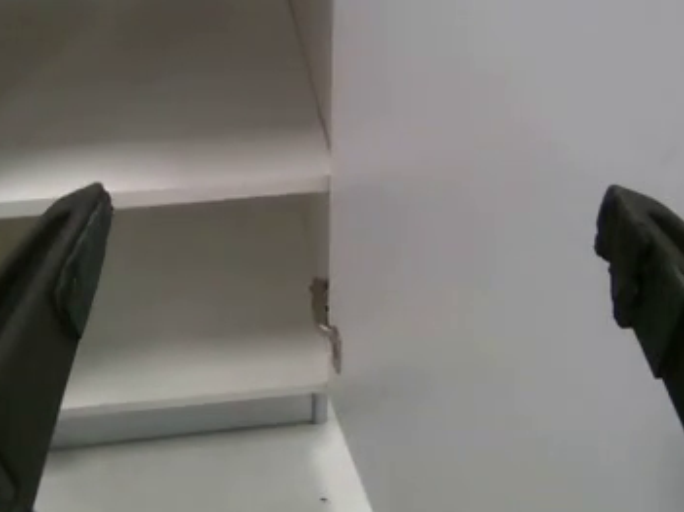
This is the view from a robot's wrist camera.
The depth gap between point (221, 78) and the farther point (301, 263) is 17 centimeters.
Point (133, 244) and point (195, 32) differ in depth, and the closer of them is point (195, 32).
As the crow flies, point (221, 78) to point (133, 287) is 30 centimeters.
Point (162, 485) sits 77 centimeters from the camera.
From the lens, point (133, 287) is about 80 centimeters away.
